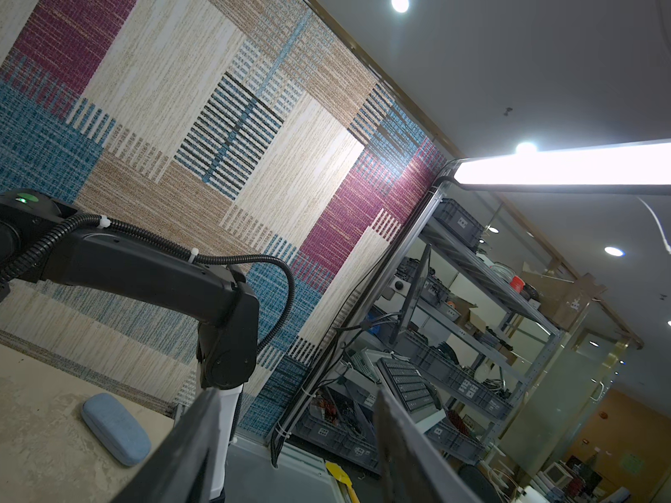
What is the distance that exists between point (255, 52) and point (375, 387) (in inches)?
34.99

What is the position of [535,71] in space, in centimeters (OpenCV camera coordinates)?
(111.6, -96.2, 174.6)

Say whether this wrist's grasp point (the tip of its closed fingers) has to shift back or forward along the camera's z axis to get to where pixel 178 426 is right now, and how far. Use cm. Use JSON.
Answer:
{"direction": "back", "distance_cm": 2.7}

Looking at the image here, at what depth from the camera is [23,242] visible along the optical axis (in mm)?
202

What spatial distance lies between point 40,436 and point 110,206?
0.412 m

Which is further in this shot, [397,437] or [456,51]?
[456,51]

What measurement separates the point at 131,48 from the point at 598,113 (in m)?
2.288

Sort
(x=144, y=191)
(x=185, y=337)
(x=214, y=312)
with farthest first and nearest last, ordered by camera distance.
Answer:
(x=185, y=337) > (x=144, y=191) > (x=214, y=312)

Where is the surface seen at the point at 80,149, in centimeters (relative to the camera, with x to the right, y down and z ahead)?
(-53.1, -20.0, 51.3)

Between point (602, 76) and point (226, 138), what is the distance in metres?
1.957

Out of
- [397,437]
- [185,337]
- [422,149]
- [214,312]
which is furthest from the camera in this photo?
[422,149]

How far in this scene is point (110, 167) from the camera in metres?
0.540

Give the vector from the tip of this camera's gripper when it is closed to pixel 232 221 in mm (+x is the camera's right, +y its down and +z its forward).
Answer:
(-241, -116, 557)

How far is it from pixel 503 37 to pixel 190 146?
1.870 metres

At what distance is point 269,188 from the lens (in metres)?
0.666

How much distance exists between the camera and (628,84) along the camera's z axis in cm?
157.8

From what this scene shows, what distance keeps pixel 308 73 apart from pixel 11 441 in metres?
0.851

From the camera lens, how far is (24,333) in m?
0.547

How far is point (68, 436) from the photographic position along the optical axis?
459 millimetres

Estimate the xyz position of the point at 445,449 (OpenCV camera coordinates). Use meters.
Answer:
(0.980, 1.709, 2.809)

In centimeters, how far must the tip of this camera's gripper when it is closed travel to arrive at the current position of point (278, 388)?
79.4

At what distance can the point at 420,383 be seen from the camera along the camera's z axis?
0.930m

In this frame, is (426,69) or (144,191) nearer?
(144,191)

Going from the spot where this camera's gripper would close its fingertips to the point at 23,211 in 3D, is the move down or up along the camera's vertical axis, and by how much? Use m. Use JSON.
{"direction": "up", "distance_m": 0.079}

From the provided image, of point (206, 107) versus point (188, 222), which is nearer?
point (206, 107)

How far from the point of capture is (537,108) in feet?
6.463

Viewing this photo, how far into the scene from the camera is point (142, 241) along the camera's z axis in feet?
0.929
